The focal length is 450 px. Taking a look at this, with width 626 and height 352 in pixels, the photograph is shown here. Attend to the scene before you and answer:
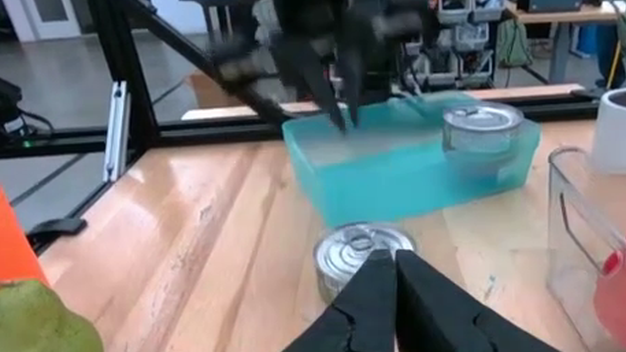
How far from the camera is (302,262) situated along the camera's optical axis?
1.351 ft

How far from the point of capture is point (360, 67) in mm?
344

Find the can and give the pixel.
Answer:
(363, 252)

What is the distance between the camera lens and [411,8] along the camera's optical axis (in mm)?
357

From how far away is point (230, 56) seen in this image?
1.179 ft

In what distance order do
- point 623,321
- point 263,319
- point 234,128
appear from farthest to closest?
point 234,128
point 263,319
point 623,321

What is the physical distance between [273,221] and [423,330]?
41.7cm

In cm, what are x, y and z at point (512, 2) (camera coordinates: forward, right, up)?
(208.5, 96.1, 83.4)

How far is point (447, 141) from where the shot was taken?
19.12 inches

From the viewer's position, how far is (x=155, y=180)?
61.8 centimetres

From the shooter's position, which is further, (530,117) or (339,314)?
(530,117)

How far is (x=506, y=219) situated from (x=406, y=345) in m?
0.386

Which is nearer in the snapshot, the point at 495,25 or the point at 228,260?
the point at 228,260

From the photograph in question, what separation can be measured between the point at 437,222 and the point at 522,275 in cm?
10.6

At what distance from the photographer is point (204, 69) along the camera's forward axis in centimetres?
65.9

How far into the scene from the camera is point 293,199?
52.1 centimetres

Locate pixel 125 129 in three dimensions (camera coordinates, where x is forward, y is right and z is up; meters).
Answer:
(0.666, -0.269, 0.066)

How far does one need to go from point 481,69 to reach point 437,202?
192.3 centimetres
